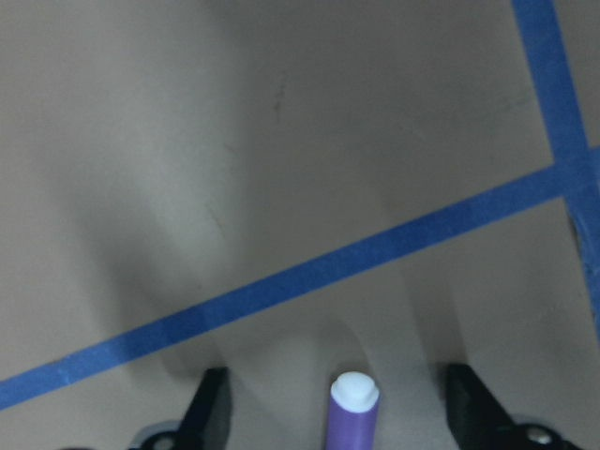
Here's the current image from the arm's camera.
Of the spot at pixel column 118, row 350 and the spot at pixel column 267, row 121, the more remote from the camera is the spot at pixel column 118, row 350.
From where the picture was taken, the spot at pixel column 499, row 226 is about 13 cm away.
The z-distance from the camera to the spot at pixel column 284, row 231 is 13 cm.
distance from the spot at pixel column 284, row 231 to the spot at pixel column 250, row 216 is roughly 1 cm
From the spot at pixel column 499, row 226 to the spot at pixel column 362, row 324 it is 5 cm.
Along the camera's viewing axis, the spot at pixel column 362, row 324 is 14 cm out.
